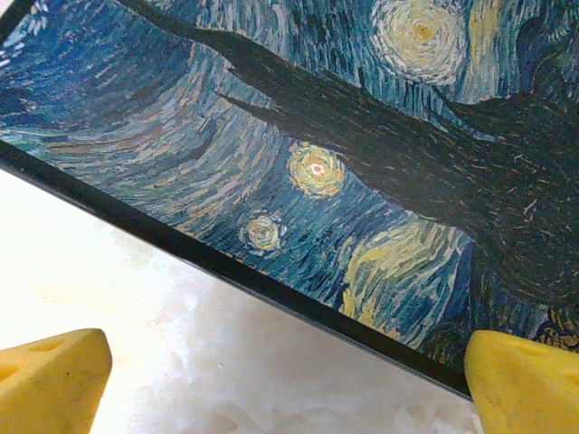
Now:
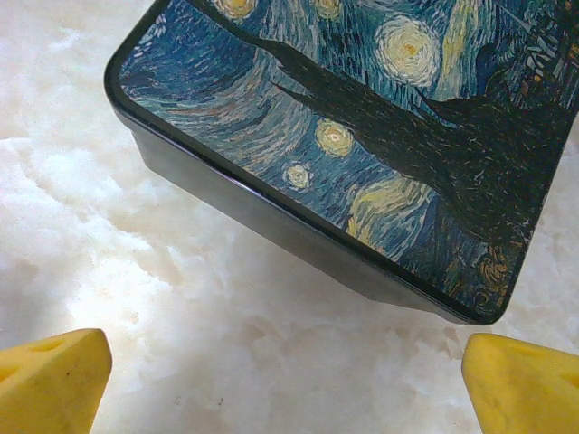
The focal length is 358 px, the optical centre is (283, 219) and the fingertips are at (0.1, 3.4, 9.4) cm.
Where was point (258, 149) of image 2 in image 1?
[200, 197]
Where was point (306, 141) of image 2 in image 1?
[273, 178]
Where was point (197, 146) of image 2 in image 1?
[103, 201]
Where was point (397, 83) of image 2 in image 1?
[407, 82]
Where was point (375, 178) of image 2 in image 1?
[381, 225]
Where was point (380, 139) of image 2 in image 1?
[385, 166]
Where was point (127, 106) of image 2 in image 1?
out of view
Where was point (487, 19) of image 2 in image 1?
out of view
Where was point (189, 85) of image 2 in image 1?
[87, 106]
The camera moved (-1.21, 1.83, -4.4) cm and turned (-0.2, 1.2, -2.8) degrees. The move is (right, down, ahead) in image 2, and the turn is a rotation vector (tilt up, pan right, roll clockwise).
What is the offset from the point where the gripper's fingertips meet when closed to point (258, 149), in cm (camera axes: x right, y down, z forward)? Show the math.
In image 1: (200, 197)
Lens distortion: small
With the camera's turn undone = (200, 197) rotated by (0.2, -1.2, 2.8) degrees = (193, 191)
Parallax in x = 193 - 258 = -65 px
Pixels from centre = 193 - 283 = -90 px
Depth = (focal length × move right - pixels from centre × move ahead) / parallax = (358 × (-1.21) - (-90) × (-4.4)) / (-65) = (-433.18 - 396) / (-65) = -829.18 / (-65) = 12.8 cm
Right of the camera = (x - centre x) × depth / focal length = (258 - 283) × 12.8 / 358 = -0.9 cm
Down from the camera = (y - centre y) × depth / focal length = (149 - 219) × 12.8 / 358 = -2.5 cm
From the fingertips = (right, down, depth) - fingertips = (-0.9, -2.5, 12.8) - (0.1, 3.4, 9.4) = (-1.0, -5.9, 3.4) cm
Would the fingertips close on that exact spot? no
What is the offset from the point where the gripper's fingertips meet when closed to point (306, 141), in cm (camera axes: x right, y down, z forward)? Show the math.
In image 1: (273, 178)
Lens distortion: small
With the camera's turn undone = (273, 178) rotated by (0.2, -1.2, 2.8) degrees = (268, 176)
Parallax in x = 268 - 306 = -38 px
Pixels from centre = 268 - 283 = -15 px
Depth = (focal length × move right - pixels from centre × move ahead) / parallax = (358 × (-1.21) - (-15) × (-4.4)) / (-38) = (-433.18 - 66) / (-38) = -499.18 / (-38) = 13.1 cm
Right of the camera = (x - centre x) × depth / focal length = (306 - 283) × 13.1 / 358 = 0.8 cm
Down from the camera = (y - centre y) × depth / focal length = (141 - 219) × 13.1 / 358 = -2.9 cm
From the fingertips = (right, down, depth) - fingertips = (0.8, -2.9, 13.1) - (0.1, 3.4, 9.4) = (0.7, -6.3, 3.7) cm
Would the fingertips close on that exact spot? no
